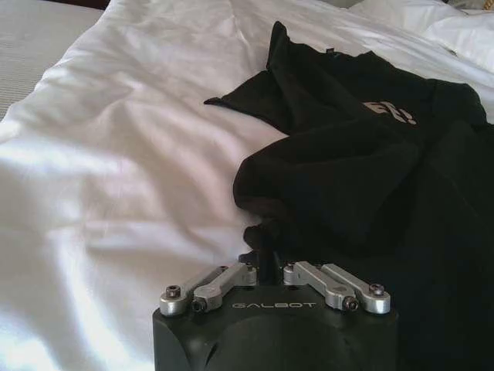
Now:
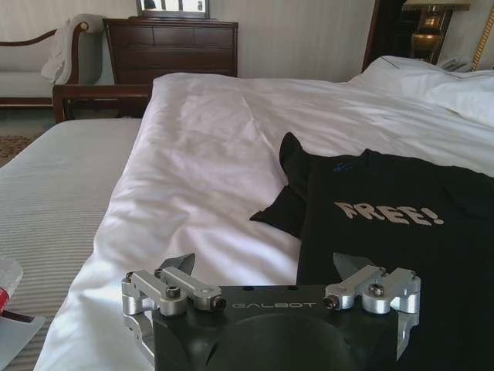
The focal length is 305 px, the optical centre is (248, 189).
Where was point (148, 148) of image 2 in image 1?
[101, 23]
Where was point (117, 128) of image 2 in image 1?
[78, 16]
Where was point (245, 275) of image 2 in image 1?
[184, 154]
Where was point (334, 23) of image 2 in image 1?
out of view
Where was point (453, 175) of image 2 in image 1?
[438, 104]
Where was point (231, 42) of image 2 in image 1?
out of view
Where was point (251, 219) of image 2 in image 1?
[206, 102]
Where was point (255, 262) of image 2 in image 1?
[199, 143]
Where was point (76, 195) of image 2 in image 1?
[15, 77]
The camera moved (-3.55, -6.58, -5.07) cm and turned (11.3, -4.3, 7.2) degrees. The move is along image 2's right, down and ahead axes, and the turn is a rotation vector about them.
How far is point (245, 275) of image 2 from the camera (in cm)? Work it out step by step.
In image 1: (184, 154)
Lens distortion: small
Corrected for the turn = (184, 154) rotated by (-11.3, 4.3, -7.2) degrees = (208, 221)
Shift in y = 221 − 275 = -54 px
Pixels from centre = 221 − 189 = 32 px
Depth = (focal length × move down − pixels from centre × move ahead) ÷ shift = (305 × (-6.58) − 32 × (-5.07)) ÷ (-54) = (-2006.9 − (-162.24)) ÷ (-54) = -1844.66 ÷ (-54) = 34.2 cm
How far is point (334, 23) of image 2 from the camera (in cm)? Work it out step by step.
In image 1: out of view, so can't triangulate
Depth by eye ≈ 327.6 cm
